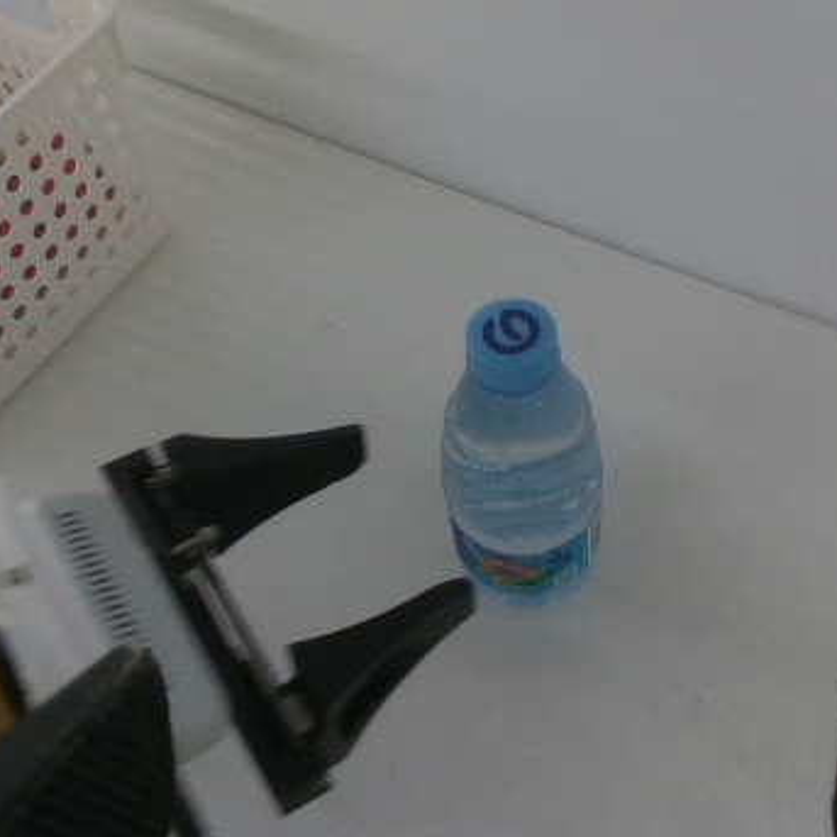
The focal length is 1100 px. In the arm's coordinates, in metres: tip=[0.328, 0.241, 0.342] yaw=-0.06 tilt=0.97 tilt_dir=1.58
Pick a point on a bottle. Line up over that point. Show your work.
Bottle: at (520, 464)
Where the gripper would land: below the image
Offset right in the image: about -0.001 m
Offset up in the image: about 0.180 m
Image right, in the arm's axes = (cos(yaw), sin(yaw)) = (cos(-0.06), sin(-0.06)) = (0.998, -0.060)
Image up, in the arm's axes = (-sin(yaw), cos(yaw)) = (0.060, 0.998)
Move = offset right * image right + offset up * image up = -0.001 * (0.998, -0.060) + 0.180 * (0.060, 0.998) = (0.010, 0.180) m
New position = tip + move = (0.328, 0.241) + (0.010, 0.180) = (0.338, 0.421) m
Length of the move = sqrt(0.010^2 + 0.180^2) = 0.180 m
Lined up to begin with (within 0.02 m)? 0.180 >= 0.02, so no
